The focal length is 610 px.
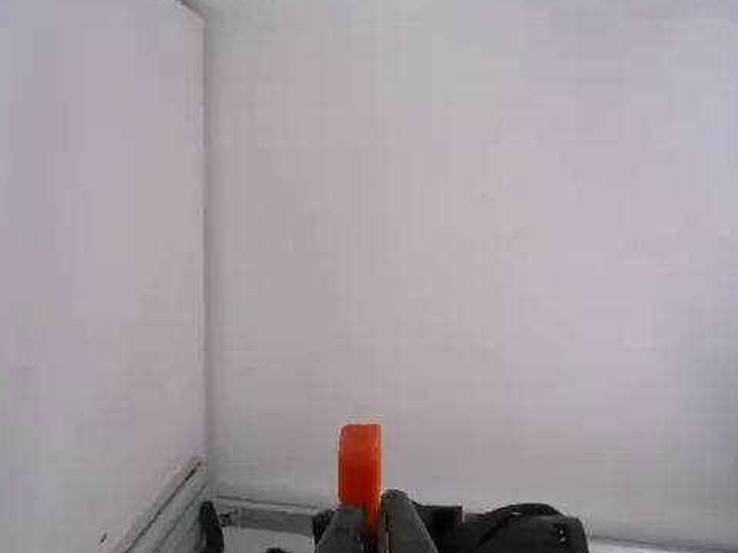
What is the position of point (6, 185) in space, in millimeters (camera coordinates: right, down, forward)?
(-302, -76, 506)

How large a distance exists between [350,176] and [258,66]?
0.695 ft

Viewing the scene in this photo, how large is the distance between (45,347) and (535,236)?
2.166 feet

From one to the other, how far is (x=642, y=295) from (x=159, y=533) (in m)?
0.763

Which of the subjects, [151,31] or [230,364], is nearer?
[151,31]

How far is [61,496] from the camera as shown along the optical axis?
0.602 metres

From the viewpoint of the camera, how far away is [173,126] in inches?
32.51

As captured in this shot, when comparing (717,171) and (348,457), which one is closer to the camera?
(348,457)

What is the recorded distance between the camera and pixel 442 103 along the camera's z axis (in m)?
0.895

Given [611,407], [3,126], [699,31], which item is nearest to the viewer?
[3,126]

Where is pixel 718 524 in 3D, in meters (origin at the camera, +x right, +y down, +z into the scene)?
(0.561, 0.397, 0.944)

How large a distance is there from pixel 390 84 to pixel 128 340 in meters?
0.511

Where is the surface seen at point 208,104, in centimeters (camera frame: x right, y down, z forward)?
(-24.2, -25.9, 93.0)

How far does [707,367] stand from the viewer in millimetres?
909

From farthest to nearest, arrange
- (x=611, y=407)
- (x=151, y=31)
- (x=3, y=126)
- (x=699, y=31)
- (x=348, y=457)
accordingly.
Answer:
(x=611, y=407)
(x=699, y=31)
(x=151, y=31)
(x=3, y=126)
(x=348, y=457)

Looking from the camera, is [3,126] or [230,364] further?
[230,364]

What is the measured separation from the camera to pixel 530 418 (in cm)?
94.6

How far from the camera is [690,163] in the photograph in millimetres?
873

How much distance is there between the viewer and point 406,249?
92.7cm

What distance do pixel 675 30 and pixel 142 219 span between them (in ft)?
2.500

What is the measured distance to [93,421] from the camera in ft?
2.154

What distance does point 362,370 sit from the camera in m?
0.960

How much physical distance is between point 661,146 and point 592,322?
271mm
